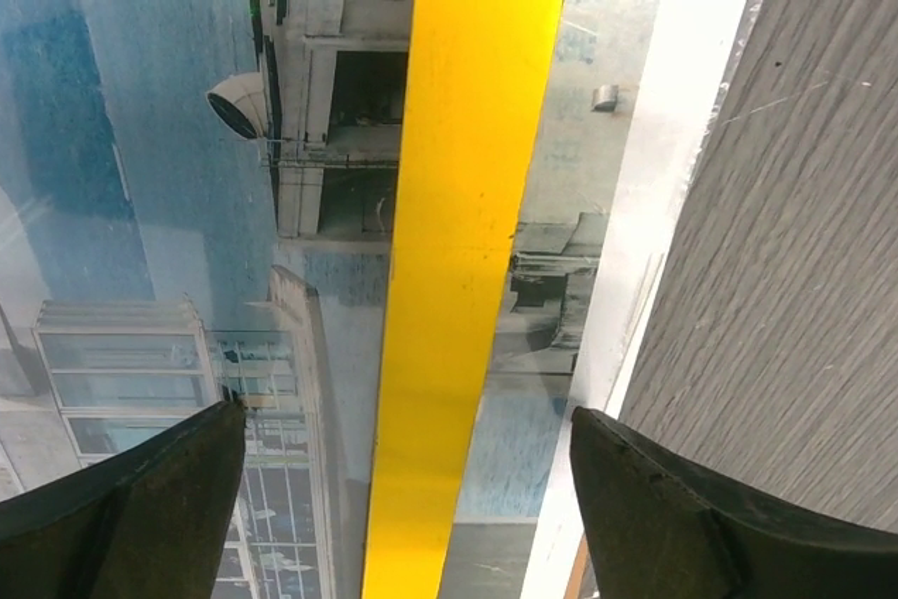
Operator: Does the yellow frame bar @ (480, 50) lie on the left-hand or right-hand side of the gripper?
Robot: I'm going with right.
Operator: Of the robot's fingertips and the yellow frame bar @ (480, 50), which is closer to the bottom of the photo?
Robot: The robot's fingertips are nearer the bottom of the photo than the yellow frame bar @ (480, 50).
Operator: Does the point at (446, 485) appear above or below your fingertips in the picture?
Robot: The point at (446, 485) appears below the fingertips in the picture.
